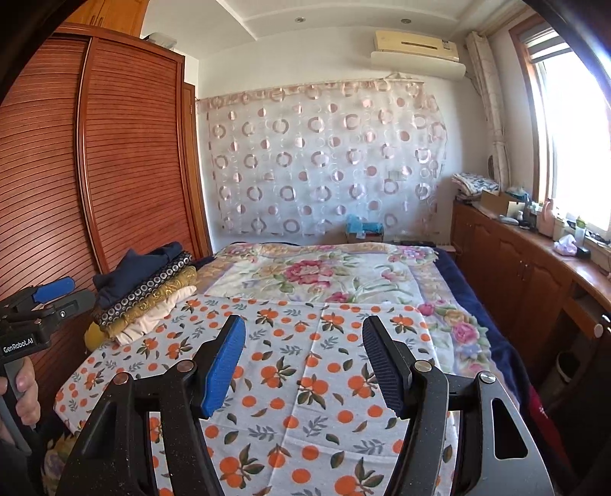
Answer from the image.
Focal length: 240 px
- pixel (333, 163) range from camera: 6.4 ft
- lens-to-pixel (291, 147) distance: 6.4 ft
- pixel (273, 78) distance to camera: 5.7 ft
- pixel (222, 208) or pixel (127, 275) in front: pixel (127, 275)
- Distance (pixel (291, 147), pixel (222, 208)): 3.1 ft
